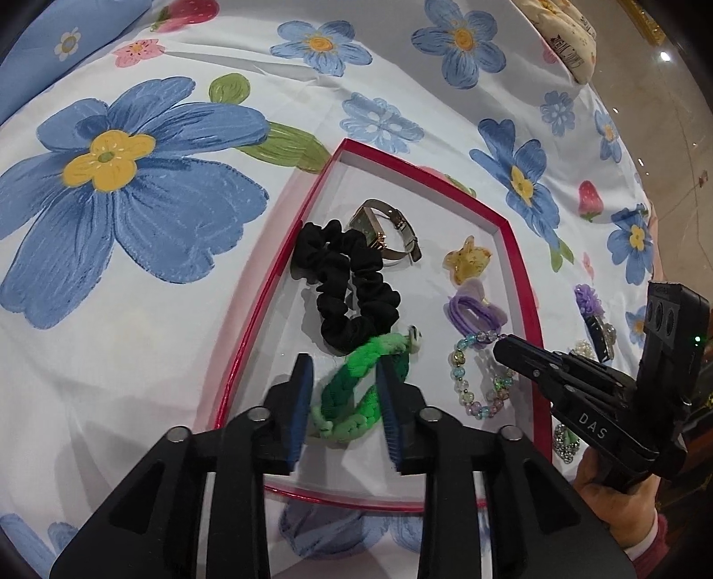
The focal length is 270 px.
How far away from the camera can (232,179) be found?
17.6 centimetres

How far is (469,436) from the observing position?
0.218 feet

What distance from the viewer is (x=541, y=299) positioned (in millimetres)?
275

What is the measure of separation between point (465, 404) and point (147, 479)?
180mm

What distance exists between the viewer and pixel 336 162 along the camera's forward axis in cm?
24.3

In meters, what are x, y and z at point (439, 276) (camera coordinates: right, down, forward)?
(0.080, -0.014, 0.219)

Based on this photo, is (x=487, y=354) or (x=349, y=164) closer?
(x=487, y=354)

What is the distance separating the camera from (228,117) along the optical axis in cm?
20.2

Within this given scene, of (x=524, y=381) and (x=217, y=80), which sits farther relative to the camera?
(x=217, y=80)

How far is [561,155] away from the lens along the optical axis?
405mm

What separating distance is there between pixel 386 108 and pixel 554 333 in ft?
1.17

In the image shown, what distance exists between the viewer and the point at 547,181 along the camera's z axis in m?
0.45

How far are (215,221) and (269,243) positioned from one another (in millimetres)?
39

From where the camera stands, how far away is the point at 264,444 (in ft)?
0.22

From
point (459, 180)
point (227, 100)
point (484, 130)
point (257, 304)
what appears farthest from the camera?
point (484, 130)

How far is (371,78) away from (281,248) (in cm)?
32.8

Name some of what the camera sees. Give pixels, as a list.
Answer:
- cream pouch (566, 35)
- green braided band (354, 379)
- purple hair tie (474, 309)
- beaded bracelet (479, 379)
- gold watch (387, 229)
- purple flower clip (590, 303)

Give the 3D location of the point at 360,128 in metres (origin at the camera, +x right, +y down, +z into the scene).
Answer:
(0.021, -0.201, 0.293)
